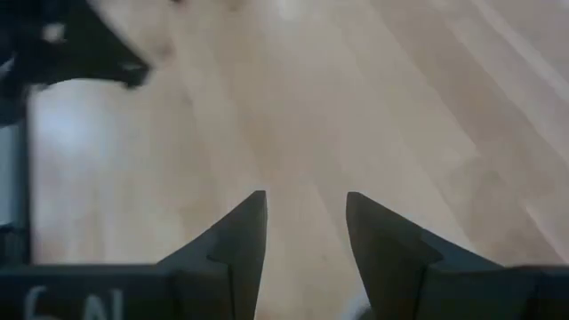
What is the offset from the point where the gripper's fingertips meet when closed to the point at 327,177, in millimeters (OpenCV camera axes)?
(30, -1, 163)

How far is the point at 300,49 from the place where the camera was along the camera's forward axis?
12.87 inches

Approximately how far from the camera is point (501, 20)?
0.911 ft

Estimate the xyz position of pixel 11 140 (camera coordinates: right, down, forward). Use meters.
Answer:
(-0.385, -0.026, 0.401)

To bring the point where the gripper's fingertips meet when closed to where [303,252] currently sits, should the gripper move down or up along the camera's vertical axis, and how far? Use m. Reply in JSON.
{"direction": "down", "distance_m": 0.064}

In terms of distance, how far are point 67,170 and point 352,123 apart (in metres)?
0.355

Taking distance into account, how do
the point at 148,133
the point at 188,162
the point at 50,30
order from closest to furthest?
the point at 50,30
the point at 188,162
the point at 148,133

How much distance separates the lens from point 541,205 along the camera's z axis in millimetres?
222

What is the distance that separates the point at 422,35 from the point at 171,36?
314 millimetres

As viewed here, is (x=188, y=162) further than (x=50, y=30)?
Yes

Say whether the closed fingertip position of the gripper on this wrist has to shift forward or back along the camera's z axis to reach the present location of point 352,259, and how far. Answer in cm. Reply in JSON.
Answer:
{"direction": "forward", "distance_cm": 13.5}

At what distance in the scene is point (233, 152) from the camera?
307mm

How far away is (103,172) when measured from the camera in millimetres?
344

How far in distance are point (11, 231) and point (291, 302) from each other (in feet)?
1.143

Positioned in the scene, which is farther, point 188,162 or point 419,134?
point 188,162

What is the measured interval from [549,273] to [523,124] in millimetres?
274

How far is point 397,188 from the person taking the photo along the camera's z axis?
0.832ft

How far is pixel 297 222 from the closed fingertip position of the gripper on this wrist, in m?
0.162

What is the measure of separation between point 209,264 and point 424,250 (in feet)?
0.152

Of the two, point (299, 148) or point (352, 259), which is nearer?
point (352, 259)

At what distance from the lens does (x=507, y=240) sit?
8.68 inches

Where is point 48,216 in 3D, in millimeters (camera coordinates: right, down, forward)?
(-286, 70, 344)

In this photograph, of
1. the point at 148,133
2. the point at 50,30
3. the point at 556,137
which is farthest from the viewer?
the point at 148,133

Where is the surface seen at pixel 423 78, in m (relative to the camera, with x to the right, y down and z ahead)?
(0.136, -0.078, 0.279)

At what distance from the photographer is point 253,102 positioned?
0.320m

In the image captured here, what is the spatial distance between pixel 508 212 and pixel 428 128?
0.092 metres

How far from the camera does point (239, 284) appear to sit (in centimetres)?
6.4
